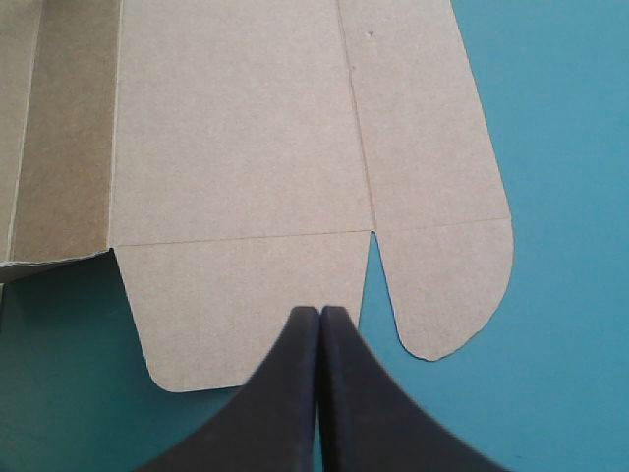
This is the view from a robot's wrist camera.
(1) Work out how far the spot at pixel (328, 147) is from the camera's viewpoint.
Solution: 377 millimeters
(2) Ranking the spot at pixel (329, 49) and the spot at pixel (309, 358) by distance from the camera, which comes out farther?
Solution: the spot at pixel (329, 49)
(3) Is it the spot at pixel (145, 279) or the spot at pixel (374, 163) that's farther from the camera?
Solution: the spot at pixel (374, 163)
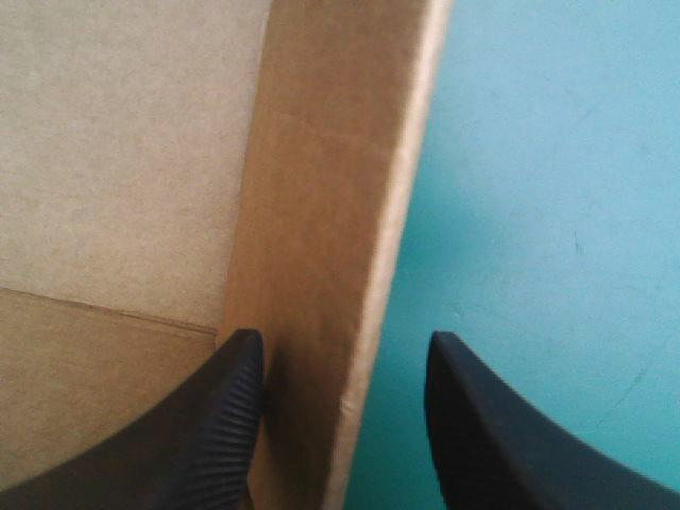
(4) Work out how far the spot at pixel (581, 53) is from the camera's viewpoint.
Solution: 170 millimeters
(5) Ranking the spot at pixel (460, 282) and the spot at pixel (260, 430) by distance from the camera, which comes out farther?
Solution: the spot at pixel (460, 282)
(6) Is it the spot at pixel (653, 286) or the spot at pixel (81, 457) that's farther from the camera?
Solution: the spot at pixel (653, 286)
